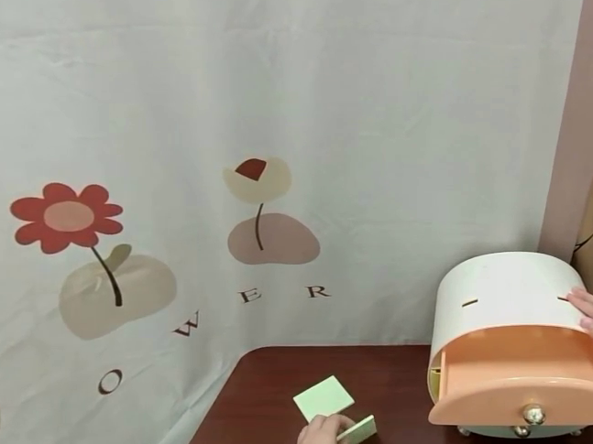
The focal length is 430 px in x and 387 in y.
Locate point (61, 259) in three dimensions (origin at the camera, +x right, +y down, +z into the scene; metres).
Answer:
(-0.273, 0.055, 0.617)

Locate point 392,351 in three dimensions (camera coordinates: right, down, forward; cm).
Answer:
(17.3, 27.1, 78.0)

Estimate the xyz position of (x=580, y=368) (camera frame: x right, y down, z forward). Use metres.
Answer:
(0.317, 0.186, 0.418)

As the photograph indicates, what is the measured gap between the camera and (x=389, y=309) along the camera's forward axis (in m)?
0.718

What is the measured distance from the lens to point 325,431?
523 millimetres

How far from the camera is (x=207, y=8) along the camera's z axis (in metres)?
0.533

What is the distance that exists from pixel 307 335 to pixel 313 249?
0.225 meters

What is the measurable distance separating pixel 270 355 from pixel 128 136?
498mm

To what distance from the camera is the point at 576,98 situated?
0.446 metres

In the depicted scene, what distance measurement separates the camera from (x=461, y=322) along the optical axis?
47.9 cm

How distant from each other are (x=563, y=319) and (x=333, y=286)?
1.275 feet

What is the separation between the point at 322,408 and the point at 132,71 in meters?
0.565

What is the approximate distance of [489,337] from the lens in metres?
0.502

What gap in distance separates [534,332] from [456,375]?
12.2 cm

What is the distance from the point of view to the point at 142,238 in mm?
649

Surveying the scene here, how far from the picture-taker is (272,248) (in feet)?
2.336

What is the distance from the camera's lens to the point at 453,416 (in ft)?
1.330

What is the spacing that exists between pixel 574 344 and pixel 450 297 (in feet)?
0.548
